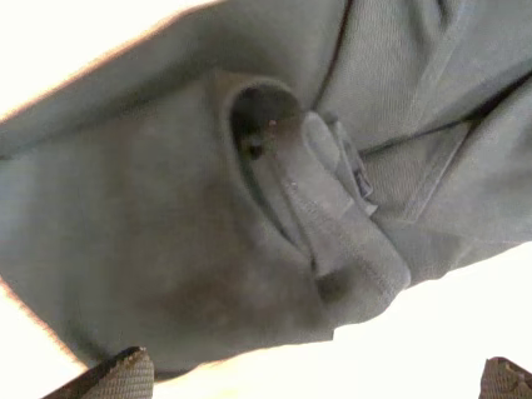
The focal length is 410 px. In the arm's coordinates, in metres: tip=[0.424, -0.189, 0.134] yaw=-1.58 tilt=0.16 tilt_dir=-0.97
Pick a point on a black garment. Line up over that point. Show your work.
Black garment: at (316, 149)
Going straight down, the gripper lands at: (288, 219)
Error right in the picture ≈ 0.012 m
Error up in the picture ≈ 0.034 m
Picture right, in the arm's axes = (cos(yaw), sin(yaw)) = (cos(-1.58), sin(-1.58)) = (-0.009, -1.000)
Picture up, in the arm's axes = (-sin(yaw), cos(yaw)) = (1.000, -0.009)
Move = error right * picture right + error up * picture up = 0.012 * (-0.009, -1.000) + 0.034 * (1.000, -0.009) = (0.034, -0.012) m
Goal = tip + move = (0.424, -0.189) + (0.034, -0.012) = (0.458, -0.201) m
Length of the move = sqrt(0.034^2 + (-0.012)^2) = 0.036 m
Already lined up (within 0.02 m)? 0.036 >= 0.02, so no
